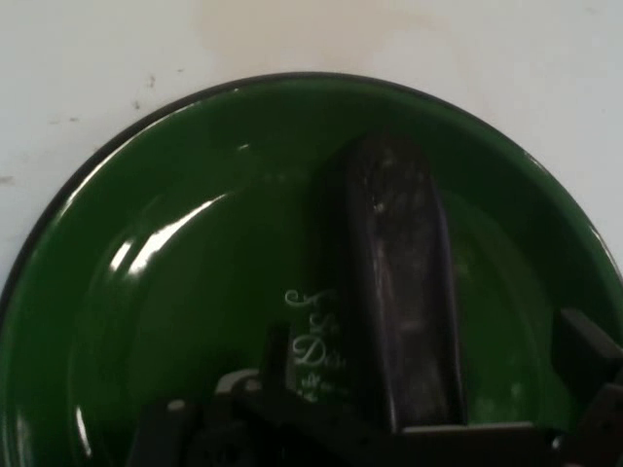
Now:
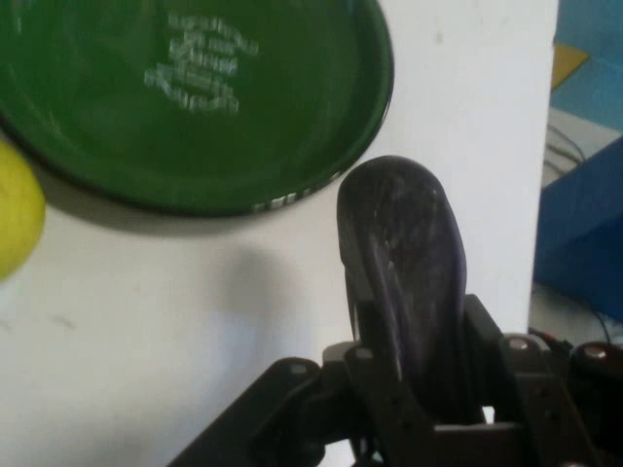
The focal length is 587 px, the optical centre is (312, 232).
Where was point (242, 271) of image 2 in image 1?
out of view
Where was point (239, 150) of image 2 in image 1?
out of view
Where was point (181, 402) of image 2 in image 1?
out of view
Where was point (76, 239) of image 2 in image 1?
out of view
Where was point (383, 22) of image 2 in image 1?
[609, 275]
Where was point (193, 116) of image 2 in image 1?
out of view
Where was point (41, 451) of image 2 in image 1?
out of view
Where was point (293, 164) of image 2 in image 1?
out of view
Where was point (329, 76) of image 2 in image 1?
[531, 360]
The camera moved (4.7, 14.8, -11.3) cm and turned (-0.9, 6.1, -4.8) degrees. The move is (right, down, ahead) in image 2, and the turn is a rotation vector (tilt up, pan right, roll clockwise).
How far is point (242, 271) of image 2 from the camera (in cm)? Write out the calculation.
In image 1: out of view, so can't triangulate
Depth ~ 30.4 cm
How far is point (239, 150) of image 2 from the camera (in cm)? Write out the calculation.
In image 1: out of view, so can't triangulate
Depth ~ 32.4 cm
